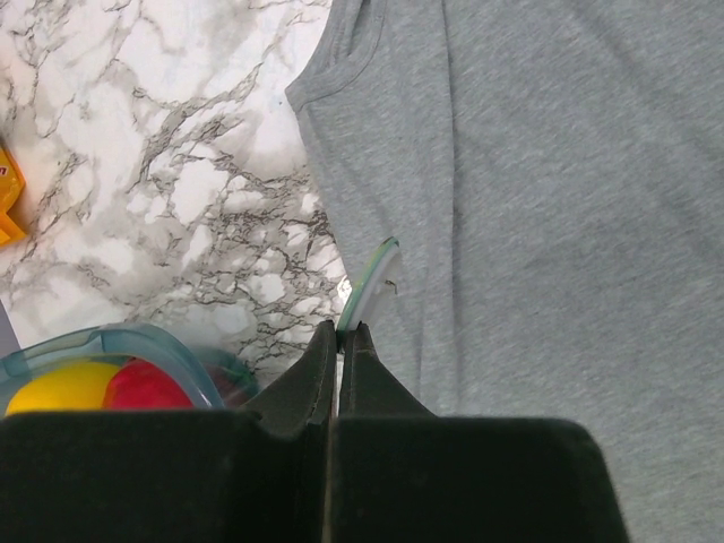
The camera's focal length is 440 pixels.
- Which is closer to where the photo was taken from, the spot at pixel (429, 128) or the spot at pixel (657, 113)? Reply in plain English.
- When the spot at pixel (429, 128) and the spot at pixel (657, 113) are compared by distance to the camera, the closer is the spot at pixel (657, 113).
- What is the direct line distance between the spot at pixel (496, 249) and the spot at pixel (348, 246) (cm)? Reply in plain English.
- The segment joining the spot at pixel (496, 249) and the spot at pixel (348, 246) has a length of 9.5 cm.
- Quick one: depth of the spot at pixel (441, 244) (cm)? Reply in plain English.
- The camera sees the spot at pixel (441, 244) at a depth of 27.7 cm.
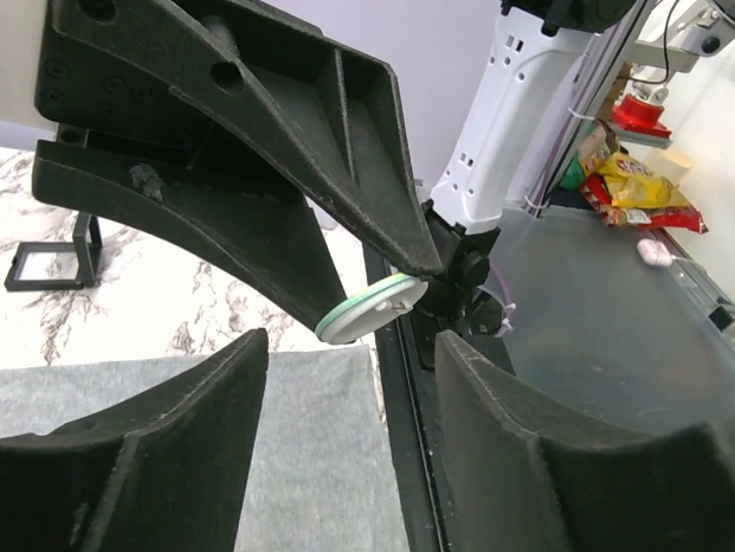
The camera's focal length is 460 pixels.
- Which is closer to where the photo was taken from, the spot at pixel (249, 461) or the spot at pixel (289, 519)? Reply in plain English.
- When the spot at pixel (249, 461) and the spot at pixel (289, 519) are compared by distance to the camera, the closer is the spot at pixel (249, 461).
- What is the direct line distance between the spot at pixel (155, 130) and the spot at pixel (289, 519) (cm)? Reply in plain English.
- The segment joining the spot at pixel (155, 130) and the spot at pixel (289, 519) has a length of 31.8 cm.
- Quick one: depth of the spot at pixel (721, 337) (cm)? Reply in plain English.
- The camera sees the spot at pixel (721, 337) at a depth of 67.9 cm.
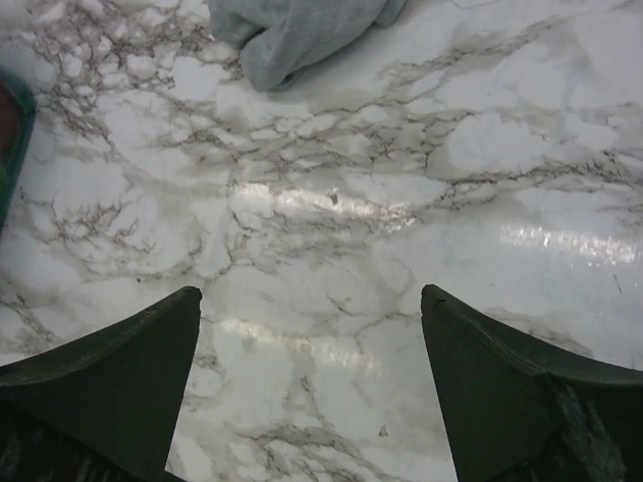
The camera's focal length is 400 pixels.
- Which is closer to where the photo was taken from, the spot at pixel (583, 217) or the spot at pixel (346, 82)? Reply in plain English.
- When the spot at pixel (583, 217) and the spot at pixel (346, 82) are compared by distance to the camera, the closer is the spot at pixel (583, 217).
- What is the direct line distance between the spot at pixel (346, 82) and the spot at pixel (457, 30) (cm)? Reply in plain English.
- The segment joining the spot at pixel (346, 82) and the spot at pixel (457, 30) has a length of 8.9 cm.
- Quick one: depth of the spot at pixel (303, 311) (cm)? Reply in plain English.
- The camera sees the spot at pixel (303, 311) at a depth of 32.5 cm.
